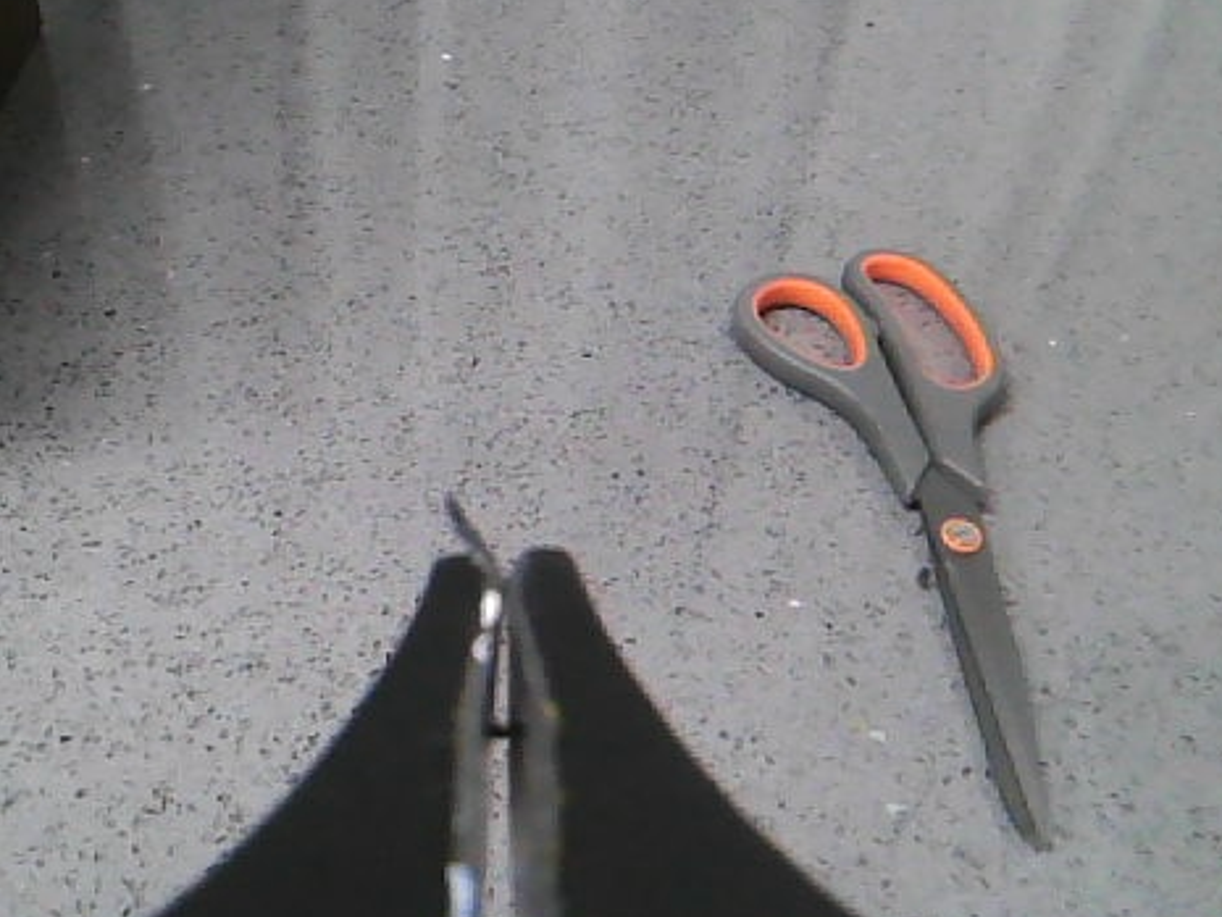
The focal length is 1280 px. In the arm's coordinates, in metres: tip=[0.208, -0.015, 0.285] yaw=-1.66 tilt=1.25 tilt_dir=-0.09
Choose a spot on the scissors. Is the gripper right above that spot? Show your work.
Scissors: pixel (918, 419)
Spot straight below the gripper: below the image
Offset right in the image ≈ 0.121 m
Offset up in the image ≈ 0.195 m
Image right, in the arm's axes = (cos(yaw), sin(yaw)) = (cos(-1.66), sin(-1.66)) = (-0.089, -0.996)
Image up, in the arm's axes = (-sin(yaw), cos(yaw)) = (0.996, -0.089)
Move = offset right × image right + offset up × image up = 0.121 × (-0.089, -0.996) + 0.195 × (0.996, -0.089) = (0.183, -0.138) m
Target = tip + move = (0.208, -0.015) + (0.183, -0.138) = (0.391, -0.153) m
Length of the move = √(0.183² + (-0.138)²) = 0.229 m
Lined up (within 0.02 m)? 0.229 ≥ 0.02, so no
